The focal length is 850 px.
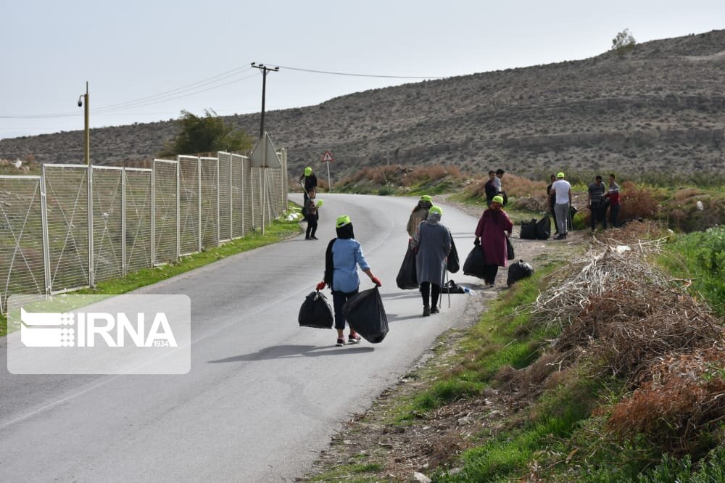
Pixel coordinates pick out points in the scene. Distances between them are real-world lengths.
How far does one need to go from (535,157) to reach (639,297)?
2310 inches

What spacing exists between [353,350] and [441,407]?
2.80 meters

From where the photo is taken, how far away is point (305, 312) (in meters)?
10.9

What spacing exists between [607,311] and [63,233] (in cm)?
1065

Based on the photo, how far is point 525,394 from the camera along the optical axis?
7.68m

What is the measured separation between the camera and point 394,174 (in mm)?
58219

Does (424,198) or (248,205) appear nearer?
(424,198)

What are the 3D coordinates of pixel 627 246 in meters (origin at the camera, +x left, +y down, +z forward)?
(-3.63, 0.07, 11.69)

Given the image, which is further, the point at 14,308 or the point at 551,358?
the point at 14,308

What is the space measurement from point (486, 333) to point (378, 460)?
5.02 m

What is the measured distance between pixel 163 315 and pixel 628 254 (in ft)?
23.4

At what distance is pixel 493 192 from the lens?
24.8 meters

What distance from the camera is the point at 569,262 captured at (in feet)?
39.8

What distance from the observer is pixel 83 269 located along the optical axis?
1599 centimetres

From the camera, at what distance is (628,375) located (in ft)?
21.4

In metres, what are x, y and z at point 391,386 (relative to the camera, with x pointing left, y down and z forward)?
(-0.31, 1.55, 9.09)

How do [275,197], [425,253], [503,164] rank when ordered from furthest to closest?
1. [503,164]
2. [275,197]
3. [425,253]

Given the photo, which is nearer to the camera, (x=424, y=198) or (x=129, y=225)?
(x=424, y=198)

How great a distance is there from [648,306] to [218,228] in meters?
17.6

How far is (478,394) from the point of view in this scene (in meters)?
8.27

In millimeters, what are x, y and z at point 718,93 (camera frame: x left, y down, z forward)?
(-30605, -12734, 73188)

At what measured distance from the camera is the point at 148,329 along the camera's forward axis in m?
12.2

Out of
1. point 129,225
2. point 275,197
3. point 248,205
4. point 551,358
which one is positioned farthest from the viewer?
point 275,197
